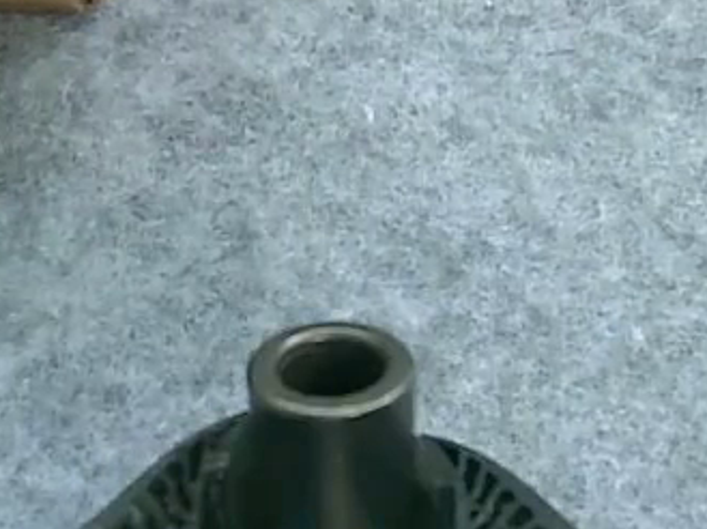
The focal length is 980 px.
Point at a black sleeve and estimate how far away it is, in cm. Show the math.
Pixel: (332, 467)
Opposite edges: (228, 502), (423, 469)
Size in pixels = sqrt((423 - 228)^2 + (502 - 469)^2) = 198 px
Actual size ≈ 2.2 cm
Distance = focal length * actual size / size in pixels = 980 * 2.2 / 198 = 10.9 cm
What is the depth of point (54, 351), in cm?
16.4
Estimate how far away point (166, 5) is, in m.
0.19
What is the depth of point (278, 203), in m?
0.17
